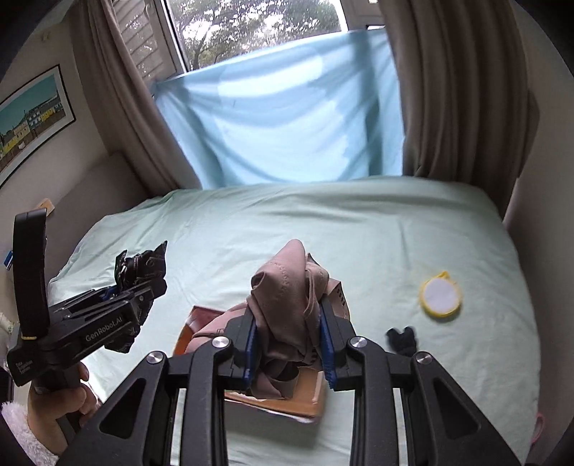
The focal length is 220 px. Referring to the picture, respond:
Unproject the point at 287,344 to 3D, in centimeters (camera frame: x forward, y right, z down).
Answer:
(10.1, 0.0, 4.8)

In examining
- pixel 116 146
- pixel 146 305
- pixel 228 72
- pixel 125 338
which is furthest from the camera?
pixel 116 146

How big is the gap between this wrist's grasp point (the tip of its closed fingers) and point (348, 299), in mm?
404

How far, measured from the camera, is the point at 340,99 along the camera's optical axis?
0.764 metres

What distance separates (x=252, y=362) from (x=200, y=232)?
0.837 meters

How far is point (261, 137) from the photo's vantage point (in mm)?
1002

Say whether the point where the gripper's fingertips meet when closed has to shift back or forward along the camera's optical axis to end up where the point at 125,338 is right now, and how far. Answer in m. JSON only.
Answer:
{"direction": "forward", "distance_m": 0.019}

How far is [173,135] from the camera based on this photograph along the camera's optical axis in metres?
1.016

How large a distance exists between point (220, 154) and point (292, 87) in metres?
0.583

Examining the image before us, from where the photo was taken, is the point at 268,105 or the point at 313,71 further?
the point at 268,105

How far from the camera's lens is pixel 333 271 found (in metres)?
0.565

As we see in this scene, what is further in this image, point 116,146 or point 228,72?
point 116,146

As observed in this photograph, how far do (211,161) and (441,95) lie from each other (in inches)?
47.88

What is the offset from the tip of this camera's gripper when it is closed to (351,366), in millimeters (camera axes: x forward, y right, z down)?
(-62, 22, 7)

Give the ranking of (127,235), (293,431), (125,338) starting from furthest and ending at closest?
(127,235) → (293,431) → (125,338)

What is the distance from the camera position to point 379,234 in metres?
0.605

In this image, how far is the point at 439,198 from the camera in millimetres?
591

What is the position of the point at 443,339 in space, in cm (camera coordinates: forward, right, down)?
(35.3, 33.7, 20.2)

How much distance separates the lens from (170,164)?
1072mm

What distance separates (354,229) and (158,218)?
0.952 meters

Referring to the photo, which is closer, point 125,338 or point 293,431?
point 125,338

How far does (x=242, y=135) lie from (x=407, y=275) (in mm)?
986

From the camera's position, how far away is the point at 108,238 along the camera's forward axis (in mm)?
852

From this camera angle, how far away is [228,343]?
74 millimetres

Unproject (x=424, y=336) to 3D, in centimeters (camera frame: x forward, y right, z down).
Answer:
(37.5, 29.3, 19.5)

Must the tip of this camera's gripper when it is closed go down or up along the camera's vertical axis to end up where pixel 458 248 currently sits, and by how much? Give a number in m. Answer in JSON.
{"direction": "up", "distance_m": 0.028}

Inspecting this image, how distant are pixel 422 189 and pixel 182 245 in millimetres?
913
